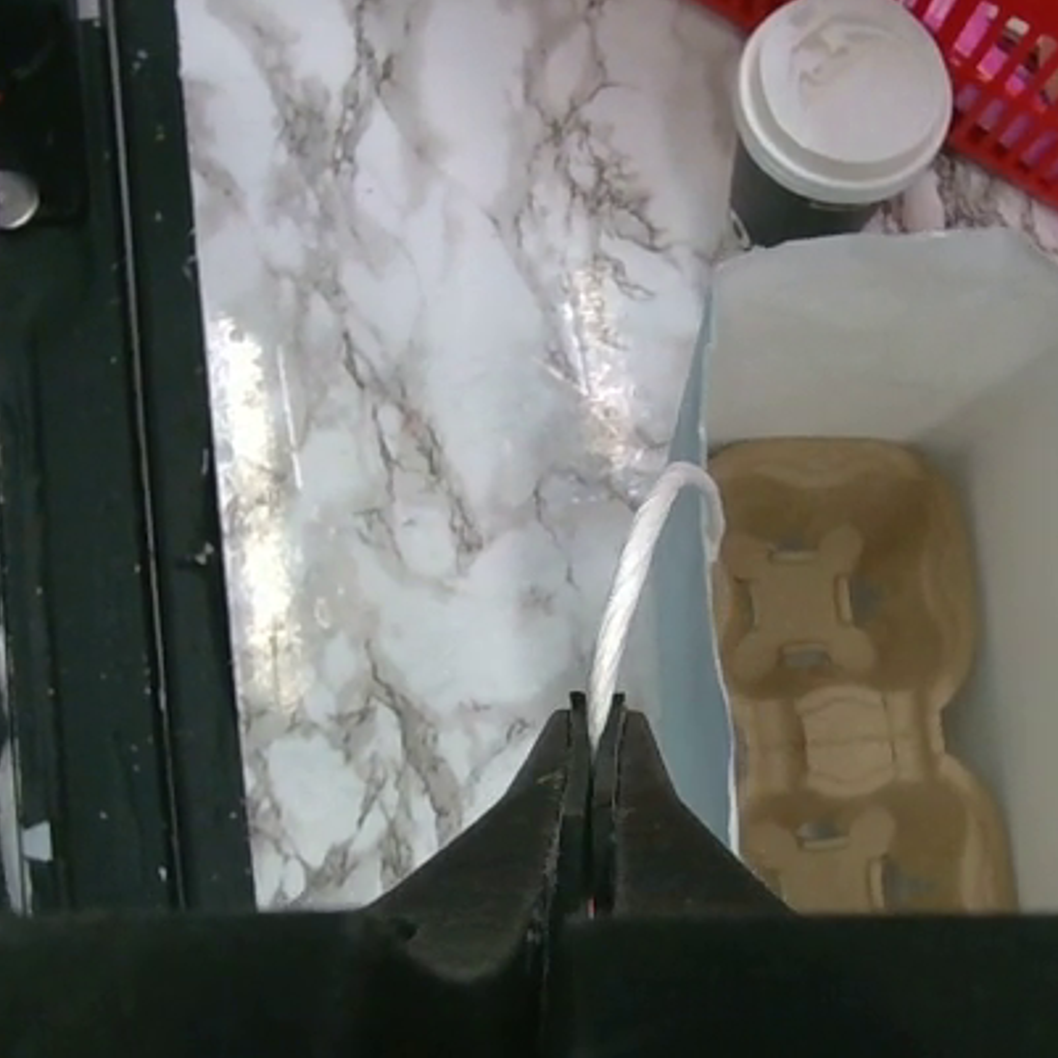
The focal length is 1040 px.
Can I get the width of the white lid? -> 8.6 cm.
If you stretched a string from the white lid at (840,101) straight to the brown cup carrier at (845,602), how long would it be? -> 20.2 cm.
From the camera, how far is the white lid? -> 41.4 cm.
